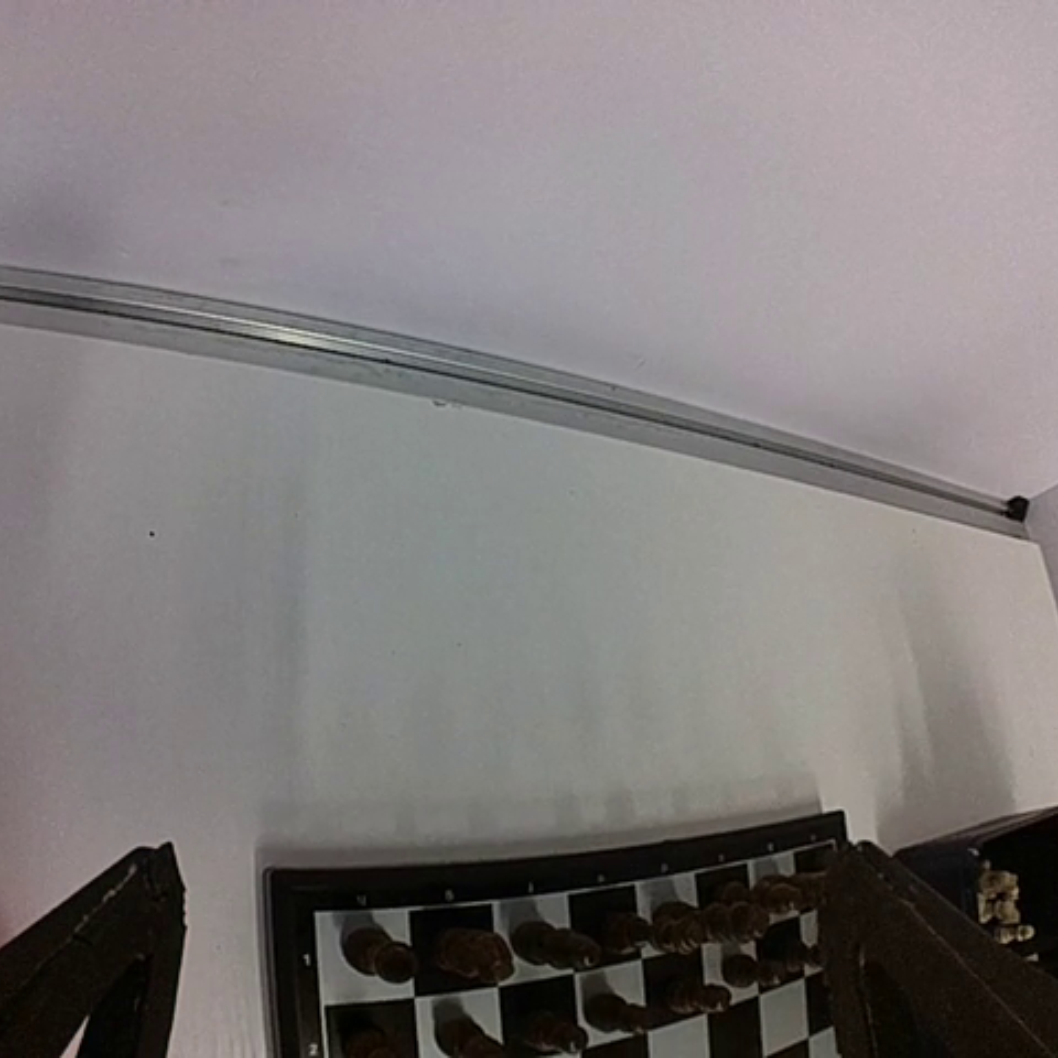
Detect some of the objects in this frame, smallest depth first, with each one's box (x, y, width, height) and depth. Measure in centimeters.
1. brown wooden chess piece: [342, 926, 77, 57]; 20.4 cm
2. black and white chessboard: [267, 813, 579, 245]; 20.4 cm
3. brown wooden chess piece: [434, 928, 80, 55]; 20.6 cm
4. brown wooden chess piece: [652, 902, 56, 52]; 22.7 cm
5. brown wooden chess piece: [730, 902, 39, 39]; 22.9 cm
6. brown wooden chess piece: [511, 919, 91, 53]; 23.2 cm
7. brown wooden chess piece: [584, 992, 71, 44]; 23.5 cm
8. brown wooden chess piece: [701, 902, 31, 41]; 24.1 cm
9. brown wooden chess piece: [600, 913, 52, 41]; 24.8 cm
10. brown wooden chess piece: [663, 976, 69, 40]; 25.0 cm
11. brown wooden chess piece: [756, 959, 33, 28]; 25.6 cm
12. brown wooden chess piece: [752, 875, 50, 40]; 25.8 cm
13. brown wooden chess piece: [721, 952, 39, 38]; 26.6 cm
14. brown wooden chess piece: [782, 941, 40, 35]; 27.8 cm

